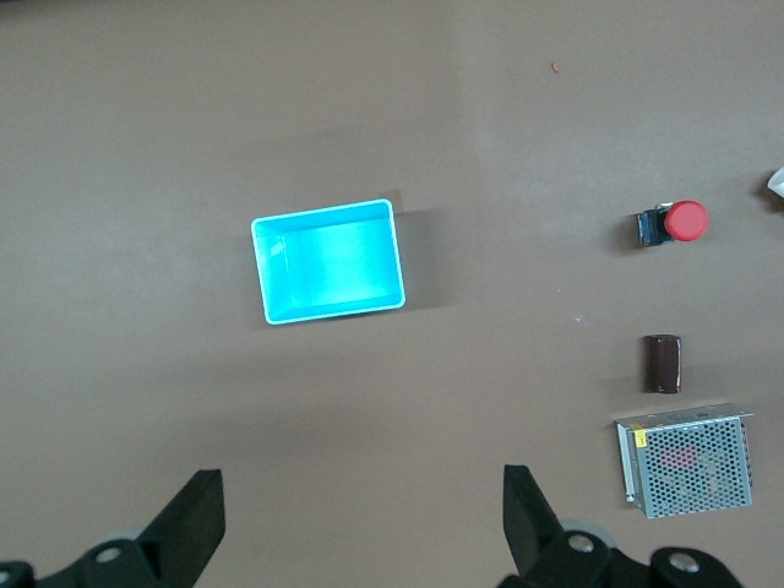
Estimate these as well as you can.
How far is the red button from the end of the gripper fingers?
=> 16.6 in
